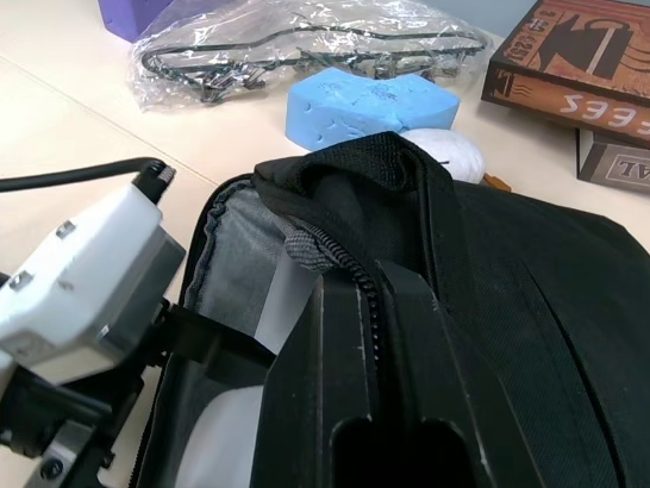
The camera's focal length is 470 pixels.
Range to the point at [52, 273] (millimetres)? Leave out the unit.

105

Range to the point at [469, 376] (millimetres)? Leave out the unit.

62

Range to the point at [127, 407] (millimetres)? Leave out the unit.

158

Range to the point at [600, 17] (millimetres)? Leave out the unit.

449

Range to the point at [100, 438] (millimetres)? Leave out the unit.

149

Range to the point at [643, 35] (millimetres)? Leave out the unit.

422

